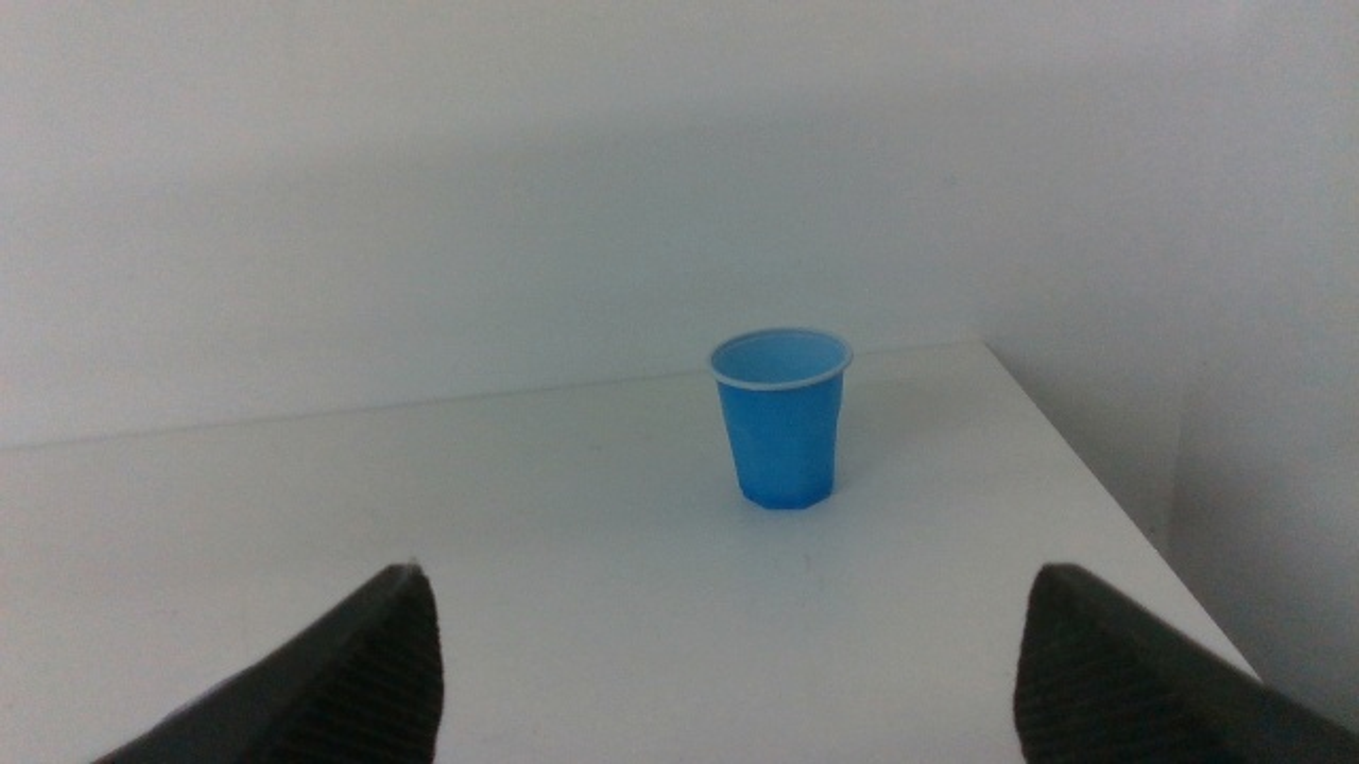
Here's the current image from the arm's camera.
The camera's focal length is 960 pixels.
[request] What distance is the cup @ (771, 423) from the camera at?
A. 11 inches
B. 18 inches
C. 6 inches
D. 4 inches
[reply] B.
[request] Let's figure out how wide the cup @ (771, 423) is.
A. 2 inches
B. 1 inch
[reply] A.
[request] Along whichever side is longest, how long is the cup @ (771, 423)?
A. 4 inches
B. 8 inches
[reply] A.
